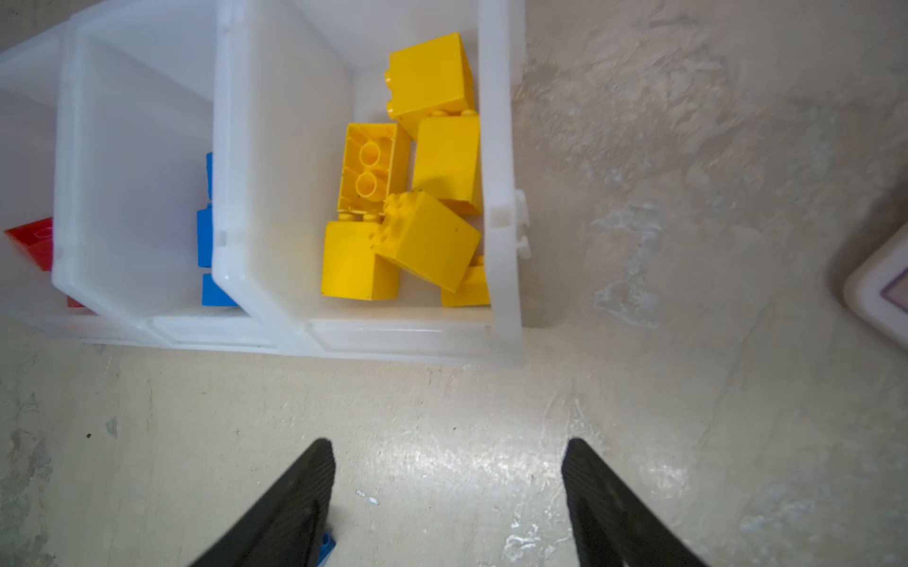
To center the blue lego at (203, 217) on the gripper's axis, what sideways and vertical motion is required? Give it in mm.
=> left by 173 millimetres / up by 22 millimetres
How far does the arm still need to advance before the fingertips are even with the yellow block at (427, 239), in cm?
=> 8.1 centimetres
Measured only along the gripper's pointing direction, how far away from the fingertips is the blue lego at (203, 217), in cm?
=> 16.2 centimetres
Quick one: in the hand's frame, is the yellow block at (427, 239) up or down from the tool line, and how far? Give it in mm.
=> up by 35 millimetres
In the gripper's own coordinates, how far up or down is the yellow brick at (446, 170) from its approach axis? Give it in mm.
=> up by 61 millimetres
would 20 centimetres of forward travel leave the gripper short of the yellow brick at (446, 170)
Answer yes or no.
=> no
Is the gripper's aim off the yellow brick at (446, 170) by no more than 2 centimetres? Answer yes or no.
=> no
